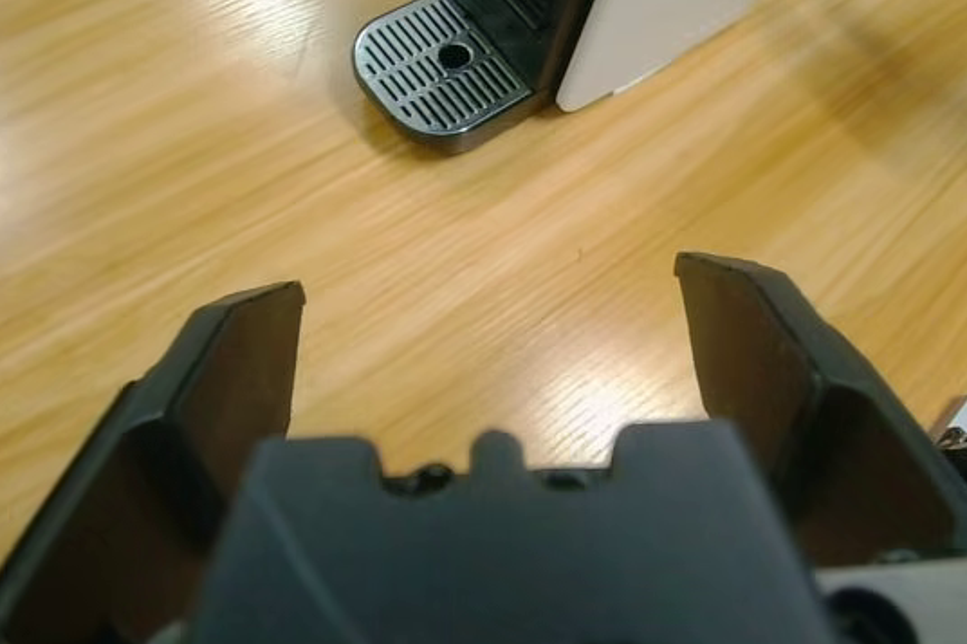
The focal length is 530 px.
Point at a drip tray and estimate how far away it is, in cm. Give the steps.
Pixel: (426, 64)
Edge pixels: (384, 15), (480, 127)
Span in pixels = √((480 - 384)² + (127 - 15)²) = 148 px
True span ≈ 8.3 cm
Depth = focal length × true span / span in pixels = 530 × 8.3 / 148 = 29.7 cm
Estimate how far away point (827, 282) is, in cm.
31.8
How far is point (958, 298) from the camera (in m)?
0.331
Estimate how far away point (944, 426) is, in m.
0.300
